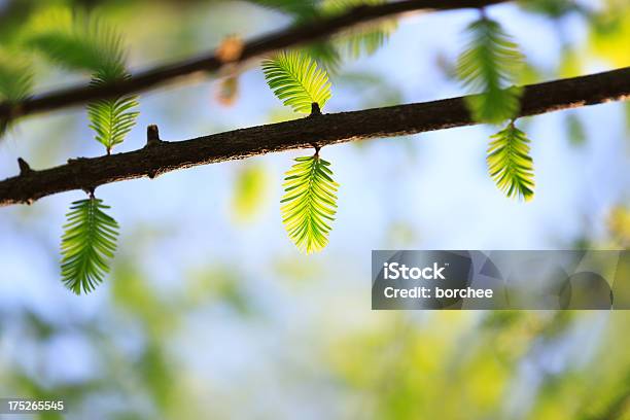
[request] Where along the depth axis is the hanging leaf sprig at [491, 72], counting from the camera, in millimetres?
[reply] Roughly 330mm from the viewpoint.
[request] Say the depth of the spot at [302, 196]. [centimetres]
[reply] Depth: 36.4cm.
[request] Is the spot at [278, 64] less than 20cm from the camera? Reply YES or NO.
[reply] NO
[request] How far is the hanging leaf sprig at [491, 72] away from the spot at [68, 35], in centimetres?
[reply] That's roughly 18.8cm.
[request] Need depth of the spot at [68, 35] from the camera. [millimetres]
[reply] The depth is 380mm.
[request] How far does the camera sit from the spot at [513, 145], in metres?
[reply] 0.345m from the camera.
